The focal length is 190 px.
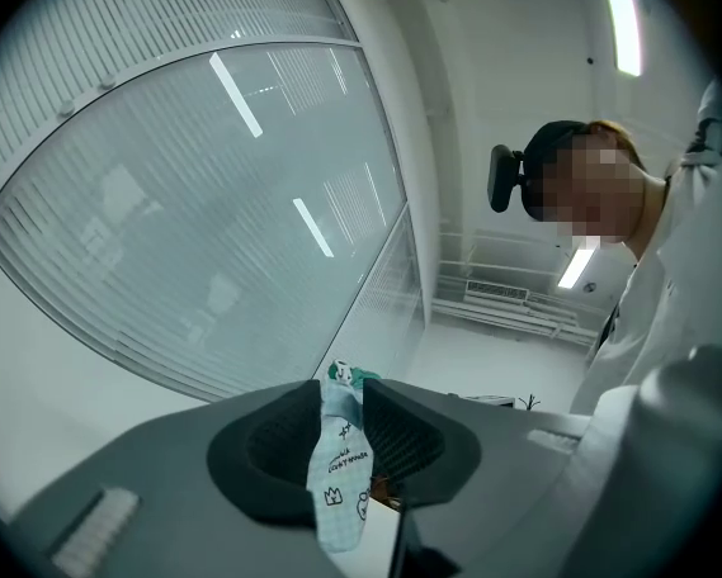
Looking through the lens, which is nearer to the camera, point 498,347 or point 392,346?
point 392,346

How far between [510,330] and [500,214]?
1945mm

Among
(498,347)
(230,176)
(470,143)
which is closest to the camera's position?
(230,176)

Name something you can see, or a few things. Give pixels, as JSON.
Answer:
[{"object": "pouch", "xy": [336, 478]}]

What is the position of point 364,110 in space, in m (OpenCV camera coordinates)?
(0.036, -0.910, 0.762)

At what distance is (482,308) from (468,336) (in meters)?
0.576

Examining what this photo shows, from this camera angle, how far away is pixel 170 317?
1.032 feet

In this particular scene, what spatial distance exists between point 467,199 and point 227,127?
2.488 m

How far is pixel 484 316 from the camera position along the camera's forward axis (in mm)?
2657

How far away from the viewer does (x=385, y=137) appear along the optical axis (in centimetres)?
97.9

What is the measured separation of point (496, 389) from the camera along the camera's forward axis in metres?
2.309

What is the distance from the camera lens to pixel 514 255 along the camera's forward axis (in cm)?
236.5

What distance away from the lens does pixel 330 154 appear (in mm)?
643

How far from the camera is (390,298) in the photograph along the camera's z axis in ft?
4.611

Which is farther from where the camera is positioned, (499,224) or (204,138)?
(499,224)

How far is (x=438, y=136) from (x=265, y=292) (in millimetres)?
2408

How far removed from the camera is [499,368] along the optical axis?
248.4 cm

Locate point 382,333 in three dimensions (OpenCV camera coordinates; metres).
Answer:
(0.162, 0.336, 1.402)
